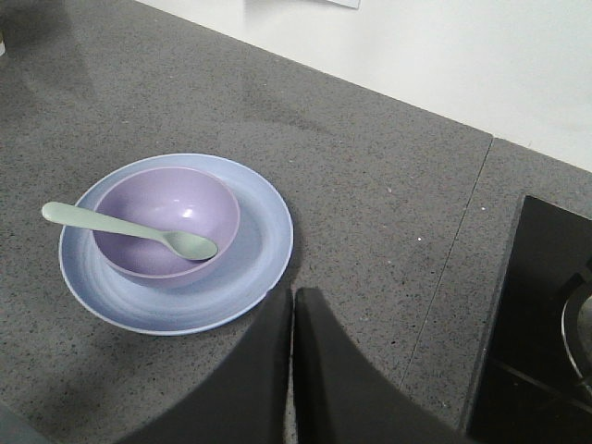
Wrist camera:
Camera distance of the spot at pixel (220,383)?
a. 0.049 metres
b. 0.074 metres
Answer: b. 0.074 metres
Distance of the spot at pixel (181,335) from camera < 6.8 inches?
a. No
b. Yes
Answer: a. No
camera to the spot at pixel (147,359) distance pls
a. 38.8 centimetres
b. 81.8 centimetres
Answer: a. 38.8 centimetres
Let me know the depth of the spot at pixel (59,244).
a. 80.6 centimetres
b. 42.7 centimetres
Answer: b. 42.7 centimetres
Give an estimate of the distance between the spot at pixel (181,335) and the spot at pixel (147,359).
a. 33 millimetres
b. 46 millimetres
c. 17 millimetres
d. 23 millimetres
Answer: a. 33 millimetres
